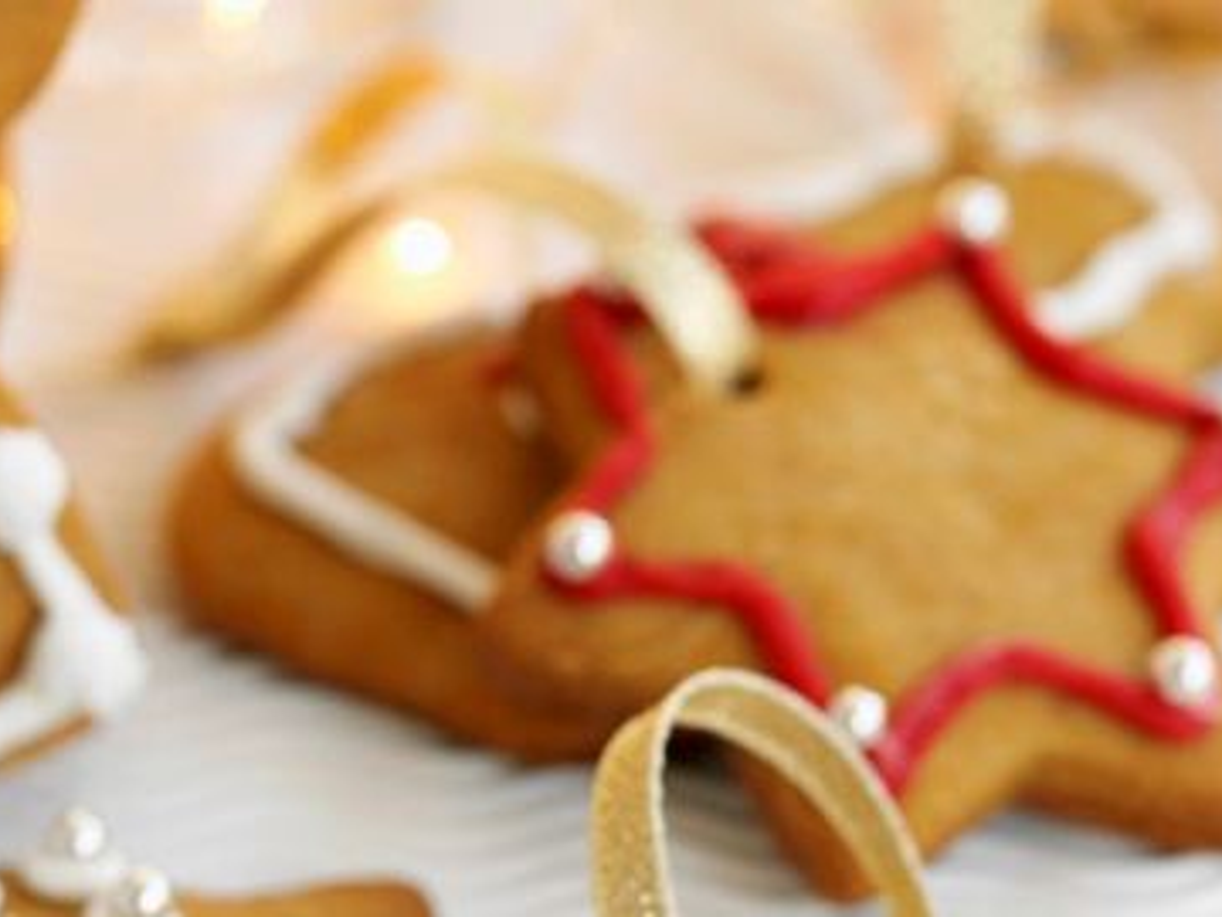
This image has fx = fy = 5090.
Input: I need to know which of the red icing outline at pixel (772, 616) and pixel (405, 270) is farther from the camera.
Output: pixel (405, 270)
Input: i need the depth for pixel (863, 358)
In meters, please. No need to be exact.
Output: 0.40
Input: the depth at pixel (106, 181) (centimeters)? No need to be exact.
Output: 48
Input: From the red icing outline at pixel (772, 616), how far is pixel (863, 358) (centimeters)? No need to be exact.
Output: 3
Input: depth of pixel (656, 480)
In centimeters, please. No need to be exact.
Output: 39
